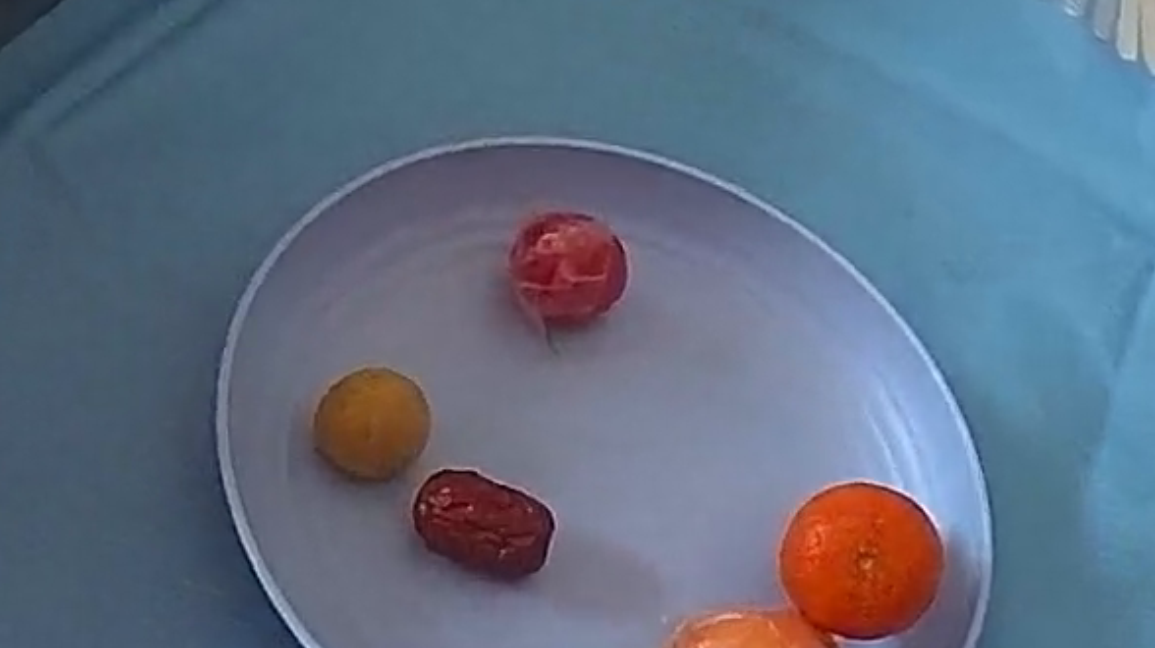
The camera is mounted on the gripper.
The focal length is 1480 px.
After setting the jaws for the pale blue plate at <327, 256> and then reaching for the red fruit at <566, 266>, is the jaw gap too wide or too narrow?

too wide

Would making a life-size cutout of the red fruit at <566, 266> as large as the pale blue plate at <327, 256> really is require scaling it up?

yes

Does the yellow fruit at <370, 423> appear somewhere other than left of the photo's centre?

no

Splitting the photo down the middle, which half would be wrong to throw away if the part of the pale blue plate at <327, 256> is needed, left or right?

left

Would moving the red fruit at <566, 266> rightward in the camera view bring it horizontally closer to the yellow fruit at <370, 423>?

no

